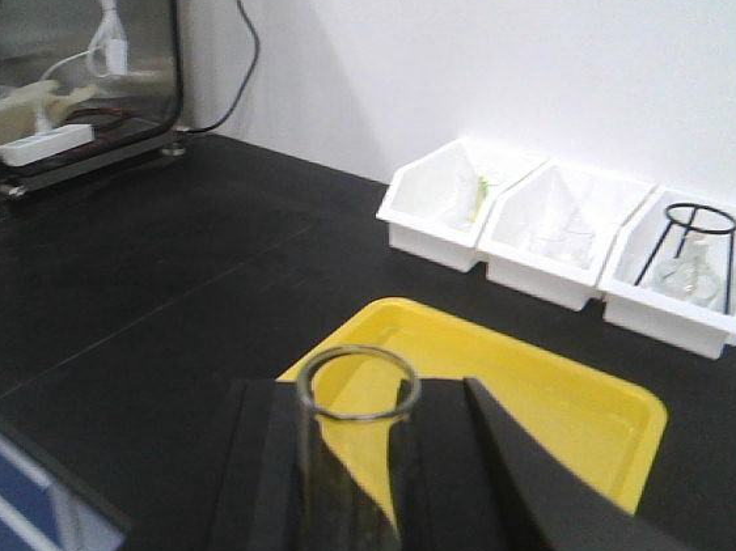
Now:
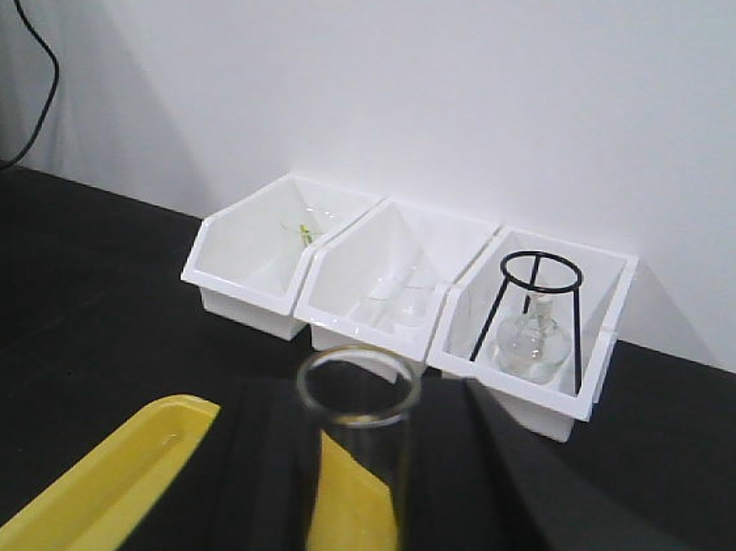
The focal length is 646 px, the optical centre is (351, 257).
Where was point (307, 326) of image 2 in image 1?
[482, 261]
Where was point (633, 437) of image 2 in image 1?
out of view
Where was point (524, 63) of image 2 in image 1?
[691, 42]
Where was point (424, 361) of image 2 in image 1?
[596, 286]
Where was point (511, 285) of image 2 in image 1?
[674, 228]
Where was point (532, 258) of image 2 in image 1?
[691, 209]
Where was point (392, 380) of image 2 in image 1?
on the gripper
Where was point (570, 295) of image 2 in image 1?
[727, 237]
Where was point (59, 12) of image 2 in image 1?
[265, 0]
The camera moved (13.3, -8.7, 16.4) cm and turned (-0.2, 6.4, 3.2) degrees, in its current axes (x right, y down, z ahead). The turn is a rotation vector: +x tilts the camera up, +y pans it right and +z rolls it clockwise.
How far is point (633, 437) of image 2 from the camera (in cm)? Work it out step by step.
In image 1: out of view, so can't triangulate
Depth ≈ 63.8 cm
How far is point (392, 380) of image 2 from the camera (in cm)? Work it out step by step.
In image 1: it moves with the camera, so can't triangulate
Depth ≈ 10.7 cm
